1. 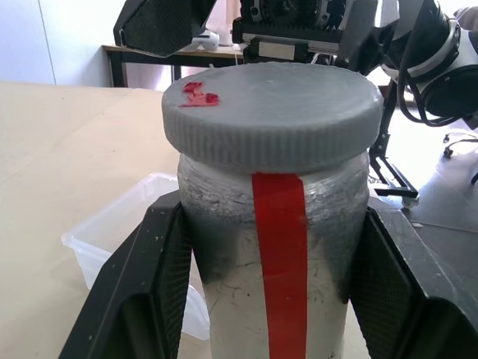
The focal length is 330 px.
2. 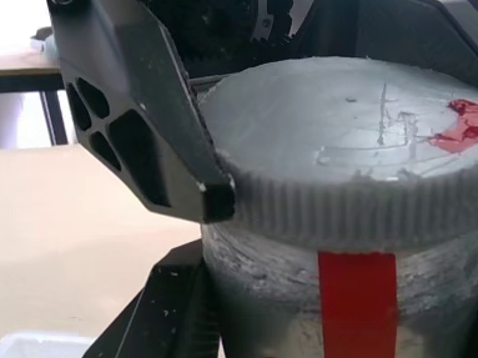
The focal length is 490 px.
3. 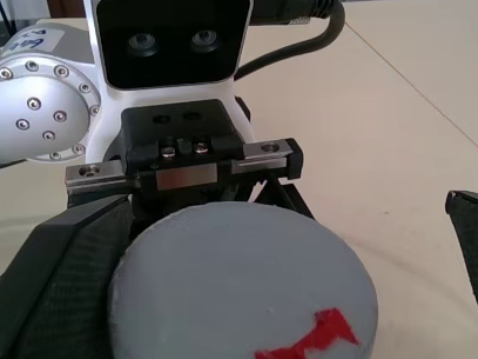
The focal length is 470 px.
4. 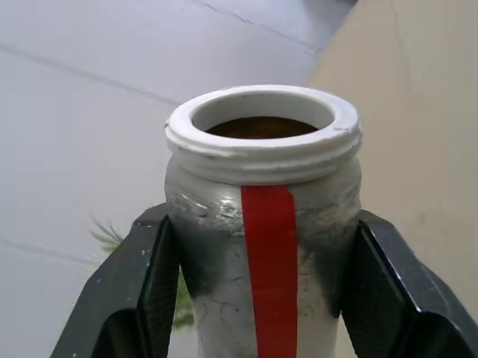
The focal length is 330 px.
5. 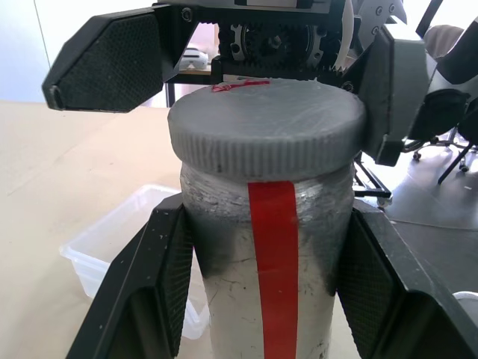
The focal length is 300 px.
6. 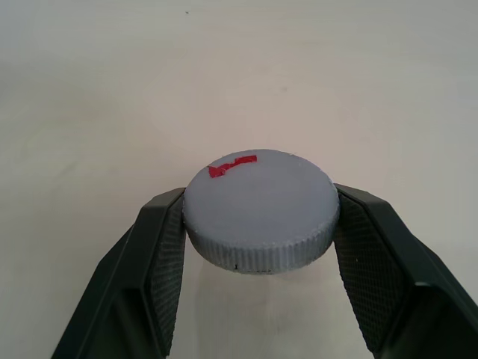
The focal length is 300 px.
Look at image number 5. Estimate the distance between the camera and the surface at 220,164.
About 2.4 in

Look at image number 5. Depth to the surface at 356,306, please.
About 2.8 in

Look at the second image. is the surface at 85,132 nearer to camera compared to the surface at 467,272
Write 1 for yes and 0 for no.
0

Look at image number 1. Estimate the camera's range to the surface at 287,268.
About 2.7 in

